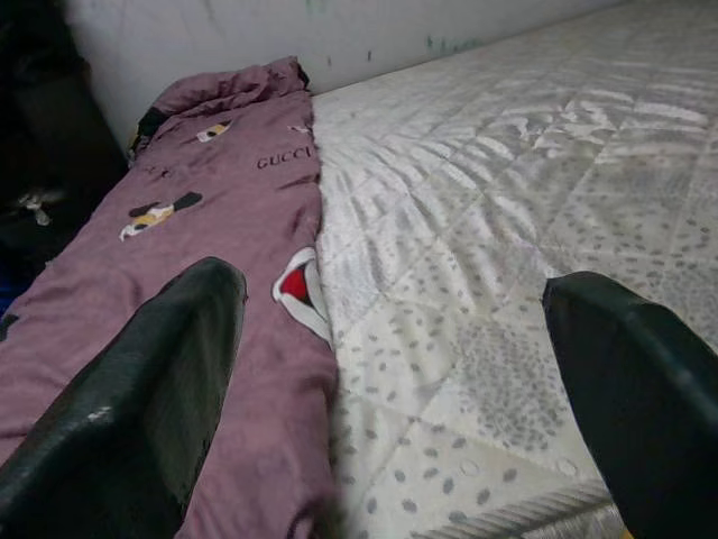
[request] how far is it the spot at <353, 94> to the spot at <102, 272>
In meters, please.
[reply] 0.870 metres
[request] The spot at <319, 372> and the spot at <26, 295>: distance in meters?
[reply] 0.479 metres
[request] In this picture, how far from the camera is the spot at <26, 295> in meters?
[reply] 0.574 metres
[request] in the picture how much farther away the spot at <435, 97> is than the spot at <320, 439>
In meters, please.
[reply] 0.718 metres
[request] Report the point-to-point distance between the spot at <435, 97> and the spot at <423, 311>. In meters, please.
[reply] 0.717 metres
[request] Which is closer to the camera if you compare the spot at <102, 272> and the spot at <319, 372>?
[reply] the spot at <319, 372>
[request] how far behind the spot at <423, 311>, depth-wise, is the spot at <353, 94> in meters?
[reply] 0.855 metres
